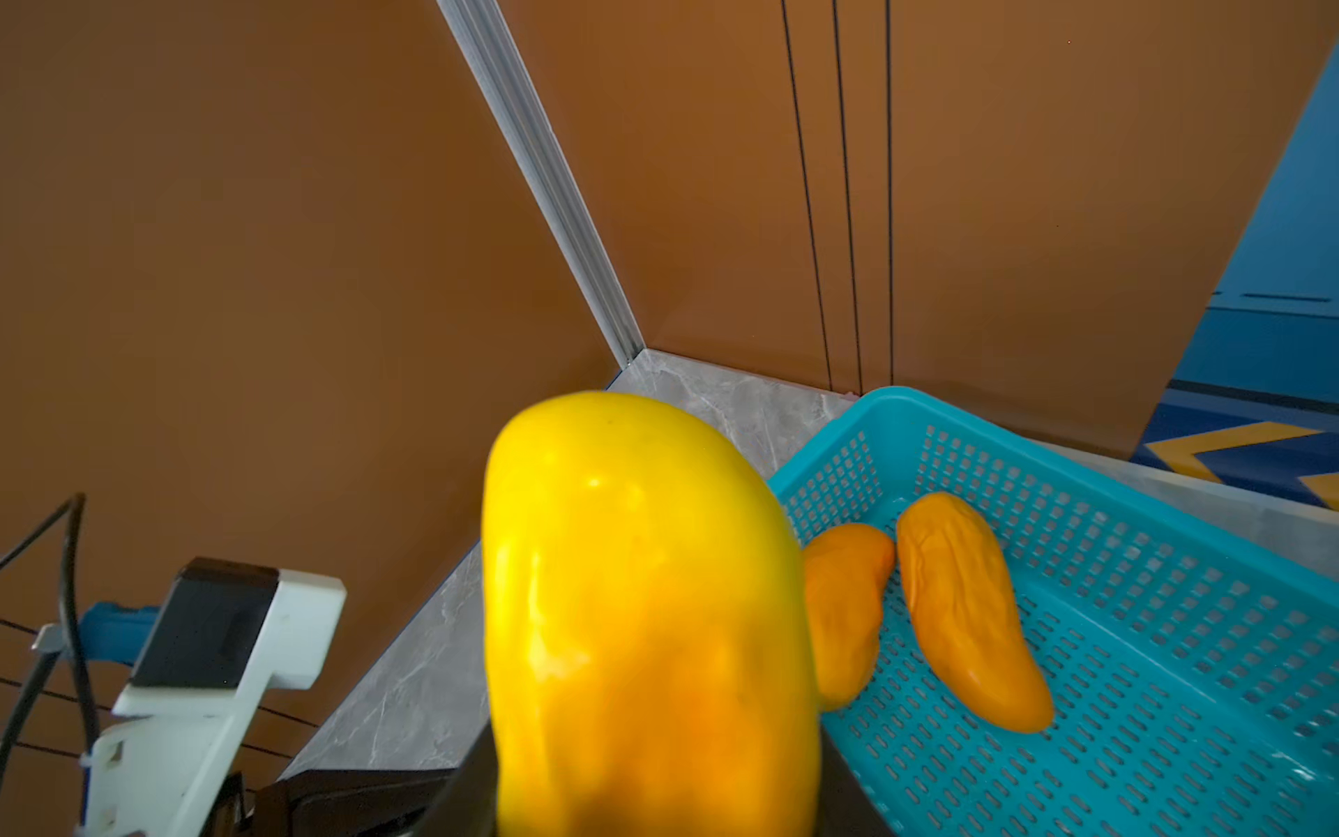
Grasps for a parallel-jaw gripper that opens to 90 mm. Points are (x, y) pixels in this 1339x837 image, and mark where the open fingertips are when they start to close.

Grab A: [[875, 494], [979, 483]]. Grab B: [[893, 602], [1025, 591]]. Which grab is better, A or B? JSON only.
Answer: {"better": "B", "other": "misses"}

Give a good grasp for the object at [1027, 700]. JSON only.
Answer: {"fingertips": [[892, 605], [1030, 601]]}

